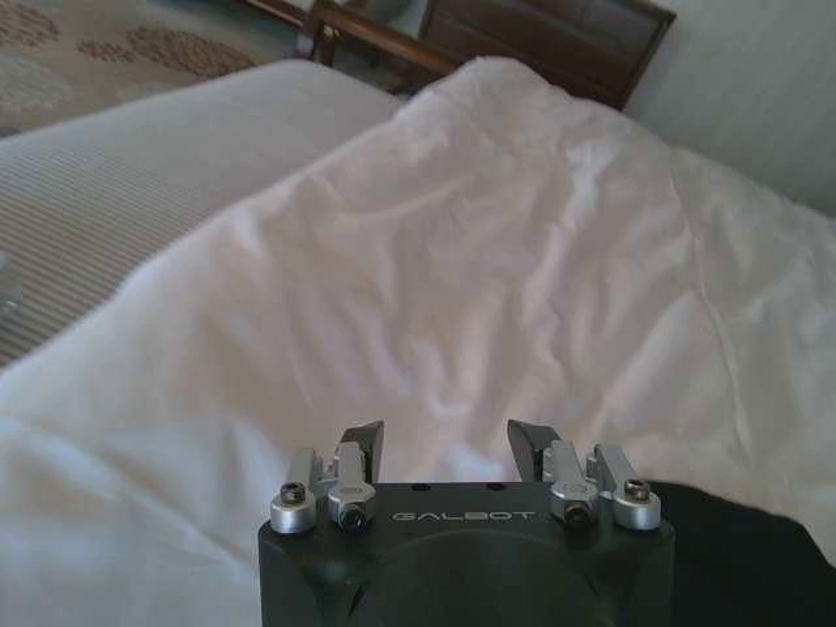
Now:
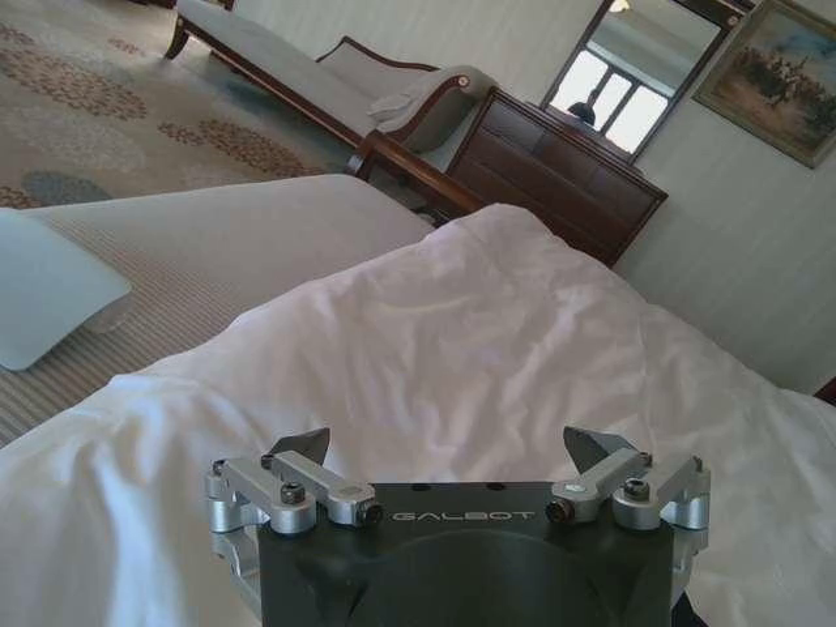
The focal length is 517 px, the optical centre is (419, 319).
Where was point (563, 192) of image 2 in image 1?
[554, 36]
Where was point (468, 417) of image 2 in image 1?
[480, 349]
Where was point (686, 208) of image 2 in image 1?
[699, 25]
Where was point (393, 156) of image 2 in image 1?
[351, 26]
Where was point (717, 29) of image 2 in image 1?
out of view
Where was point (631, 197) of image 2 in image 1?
[633, 26]
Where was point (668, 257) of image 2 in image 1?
[681, 91]
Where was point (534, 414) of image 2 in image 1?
[567, 321]
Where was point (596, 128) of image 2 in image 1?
out of view
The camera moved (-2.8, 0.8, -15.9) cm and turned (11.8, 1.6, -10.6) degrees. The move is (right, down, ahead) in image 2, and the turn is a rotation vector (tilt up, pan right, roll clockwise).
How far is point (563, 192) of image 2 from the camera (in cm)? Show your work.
Match in image 1: (554, 36)
Lens distortion: small
Without the rotation = (554, 36) rotated by (-11.8, -1.6, 10.6) degrees = (565, 188)
Parallax in y = 188 - 192 = -4 px, too small to triangulate
Depth by eye: about 289.3 cm
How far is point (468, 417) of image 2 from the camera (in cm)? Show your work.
Match in image 1: (480, 349)
Lens distortion: small
Without the rotation = (480, 349) rotated by (-11.8, -1.6, 10.6) degrees = (451, 468)
Parallax in y = 468 - 417 = 51 px
Pixels from centre = 468 - 319 = 149 px
Depth = (focal length * move down - pixels from centre * move ahead) / parallax = (517 * 0.8 - 149 * (-15.9)) / 51 = (413.6 - (-2369.1)) / 51 = 2782.7 / 51 = 54.6 cm
